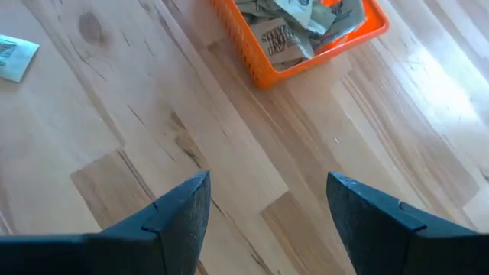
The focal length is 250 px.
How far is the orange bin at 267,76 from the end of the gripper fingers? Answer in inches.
Roughly 3.5 inches.
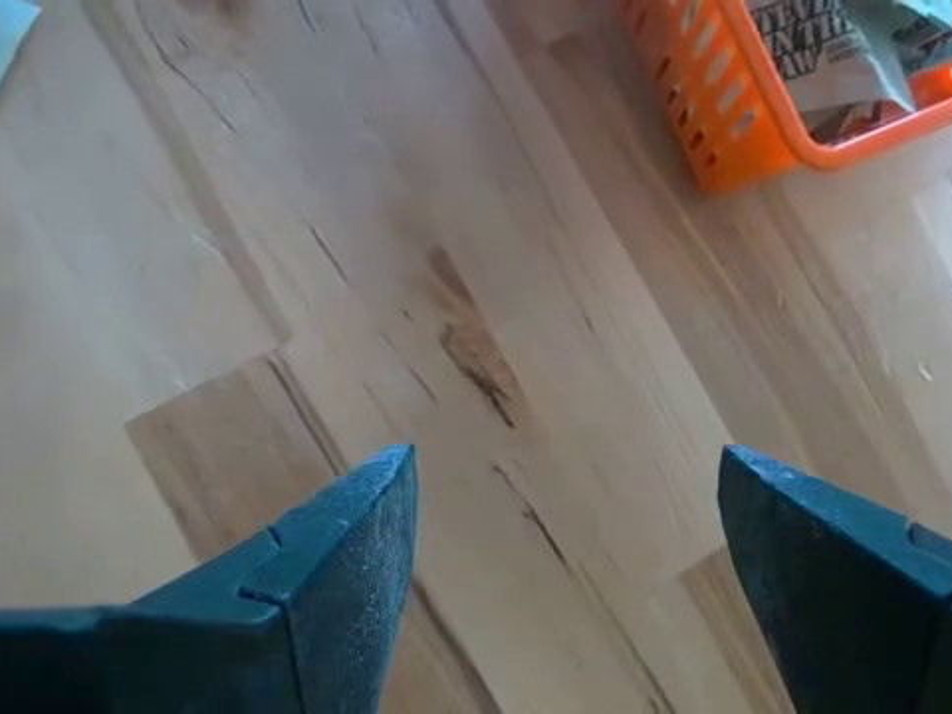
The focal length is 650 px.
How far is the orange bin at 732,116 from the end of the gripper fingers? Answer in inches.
Roughly 3.5 inches.
